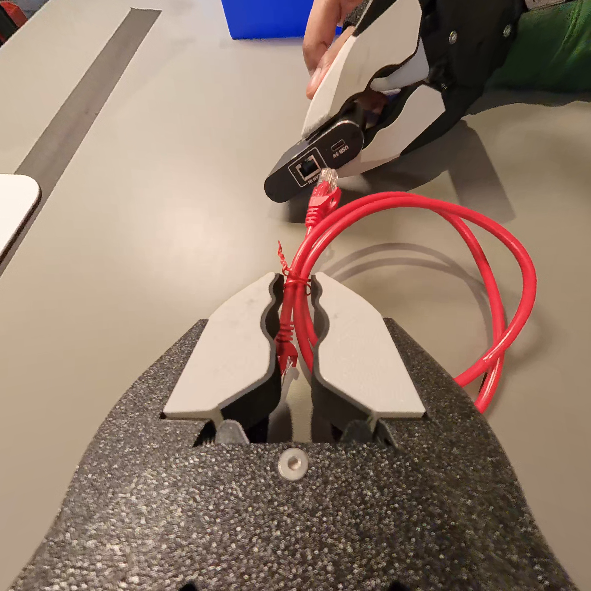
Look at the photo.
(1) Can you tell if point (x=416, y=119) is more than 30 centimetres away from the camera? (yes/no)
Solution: no
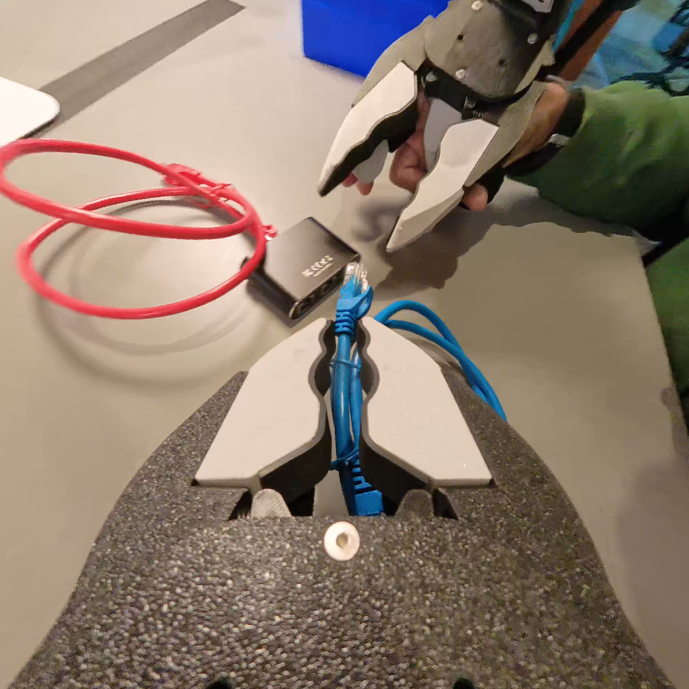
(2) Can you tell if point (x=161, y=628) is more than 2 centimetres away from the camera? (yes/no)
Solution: yes
